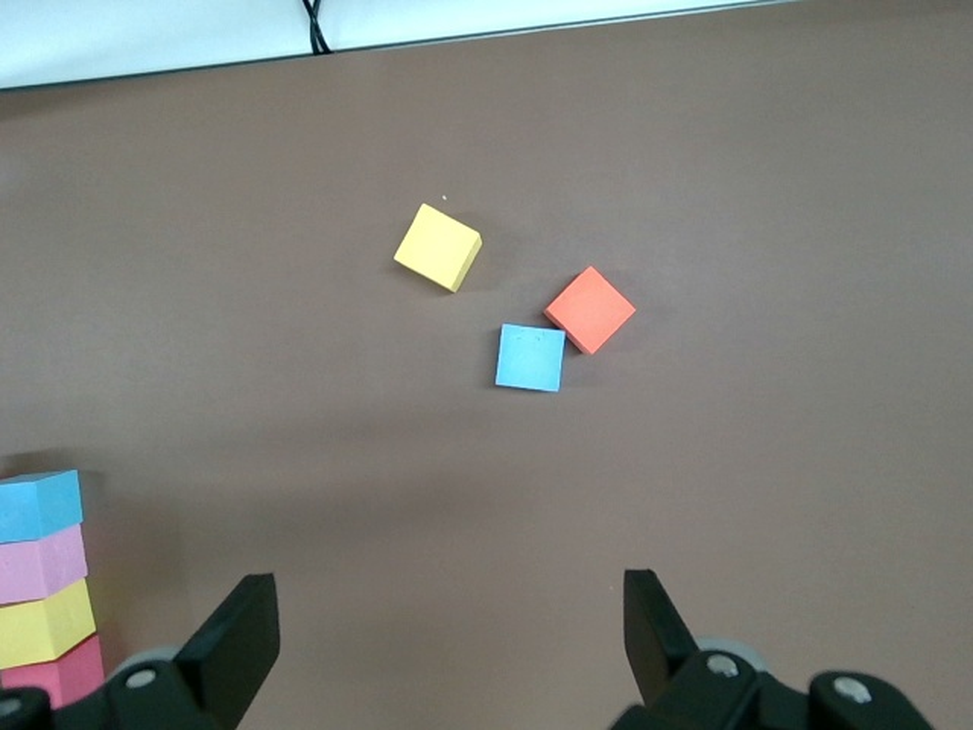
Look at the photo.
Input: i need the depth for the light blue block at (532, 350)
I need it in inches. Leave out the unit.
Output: 22.2
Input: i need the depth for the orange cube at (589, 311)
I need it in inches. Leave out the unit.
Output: 22.0
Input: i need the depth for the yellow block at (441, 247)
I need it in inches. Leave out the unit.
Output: 22.0
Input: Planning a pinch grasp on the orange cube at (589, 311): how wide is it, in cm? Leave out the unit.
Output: 6.1
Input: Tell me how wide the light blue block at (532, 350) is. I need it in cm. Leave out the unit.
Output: 5.9
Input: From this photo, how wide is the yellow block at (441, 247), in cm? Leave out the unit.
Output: 6.6
